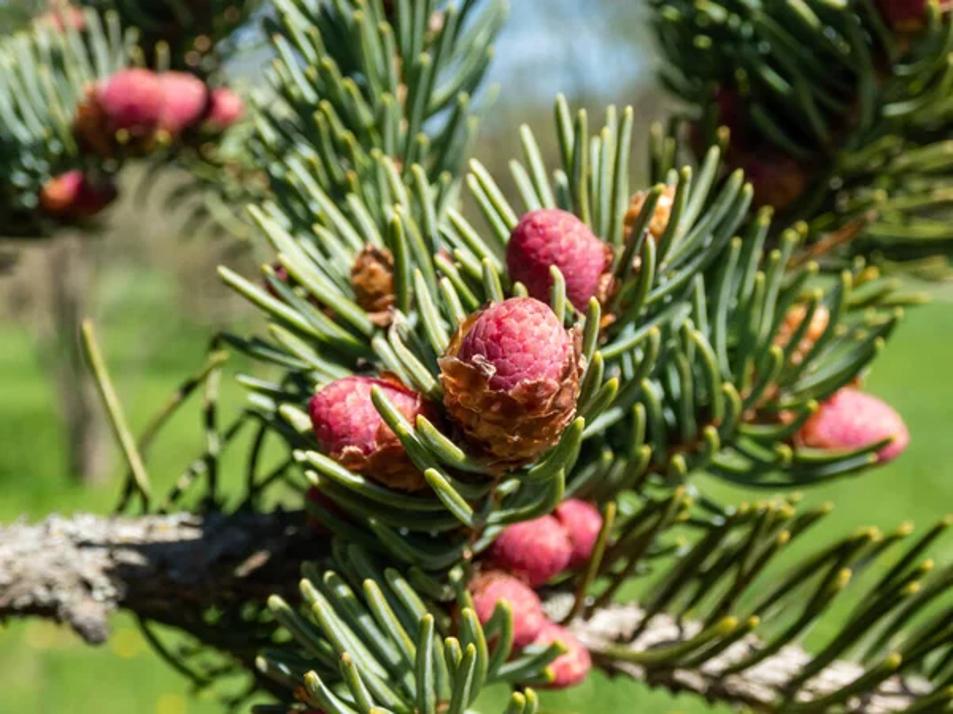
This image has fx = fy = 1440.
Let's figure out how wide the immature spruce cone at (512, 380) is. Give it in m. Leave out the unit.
0.013
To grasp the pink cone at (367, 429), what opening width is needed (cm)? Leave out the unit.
1.0
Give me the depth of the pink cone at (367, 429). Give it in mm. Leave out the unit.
147
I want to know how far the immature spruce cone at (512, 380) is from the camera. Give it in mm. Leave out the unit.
136
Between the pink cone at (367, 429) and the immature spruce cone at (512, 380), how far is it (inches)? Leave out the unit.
0.7
